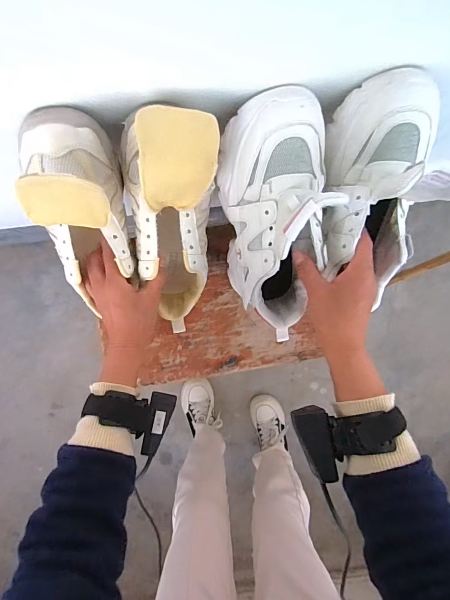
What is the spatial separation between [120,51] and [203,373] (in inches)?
36.11

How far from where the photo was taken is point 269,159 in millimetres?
336

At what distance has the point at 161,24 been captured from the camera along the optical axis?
97.4 centimetres

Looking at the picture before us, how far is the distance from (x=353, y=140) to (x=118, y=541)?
0.44 m

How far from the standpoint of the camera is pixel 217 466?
0.75 meters

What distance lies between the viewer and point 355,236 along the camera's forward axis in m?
0.35

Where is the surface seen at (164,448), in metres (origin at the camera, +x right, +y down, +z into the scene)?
(-0.181, 0.449, 1.011)

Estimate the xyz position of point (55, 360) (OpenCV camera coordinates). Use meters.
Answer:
(-0.505, 0.182, 1.014)

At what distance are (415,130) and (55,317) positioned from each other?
3.154 ft

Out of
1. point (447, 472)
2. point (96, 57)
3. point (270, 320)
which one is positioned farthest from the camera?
point (447, 472)

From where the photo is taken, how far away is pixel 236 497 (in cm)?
101.0

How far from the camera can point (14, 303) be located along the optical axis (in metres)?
0.96

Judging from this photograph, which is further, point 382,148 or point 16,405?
point 16,405

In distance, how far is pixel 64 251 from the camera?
366 mm

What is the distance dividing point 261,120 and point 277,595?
0.61 metres

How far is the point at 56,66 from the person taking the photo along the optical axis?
0.92 meters

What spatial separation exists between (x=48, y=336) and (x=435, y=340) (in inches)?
44.59

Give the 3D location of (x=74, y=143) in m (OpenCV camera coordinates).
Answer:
(-0.129, -0.132, 0.309)

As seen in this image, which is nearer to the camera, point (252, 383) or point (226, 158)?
point (226, 158)

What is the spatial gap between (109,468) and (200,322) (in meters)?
0.24

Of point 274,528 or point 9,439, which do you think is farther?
point 9,439

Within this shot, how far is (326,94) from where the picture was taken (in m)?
0.34

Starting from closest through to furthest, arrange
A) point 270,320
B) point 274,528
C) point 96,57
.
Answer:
point 270,320 < point 274,528 < point 96,57
